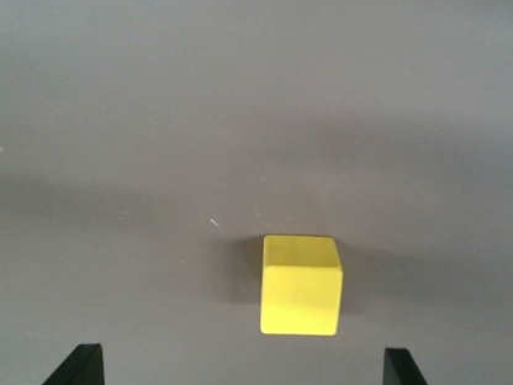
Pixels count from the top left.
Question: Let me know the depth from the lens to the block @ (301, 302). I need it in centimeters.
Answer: 30.0 centimeters

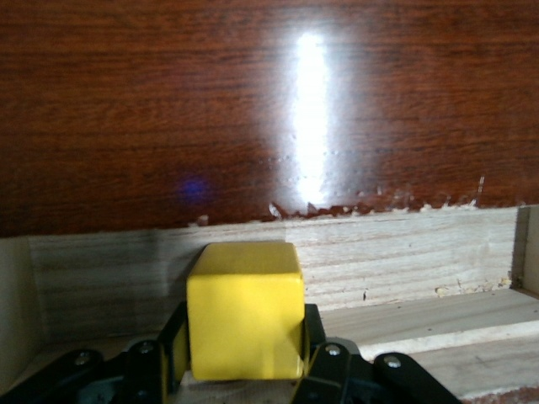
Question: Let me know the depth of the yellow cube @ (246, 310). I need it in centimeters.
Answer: 13.6 centimeters

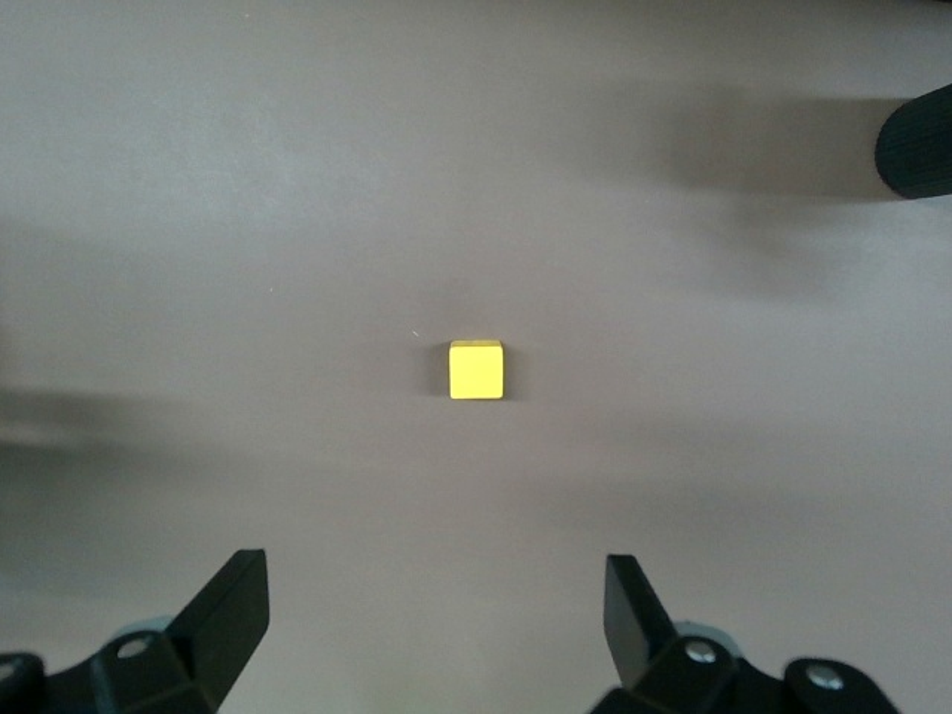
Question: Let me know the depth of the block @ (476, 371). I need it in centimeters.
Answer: 53.9 centimeters

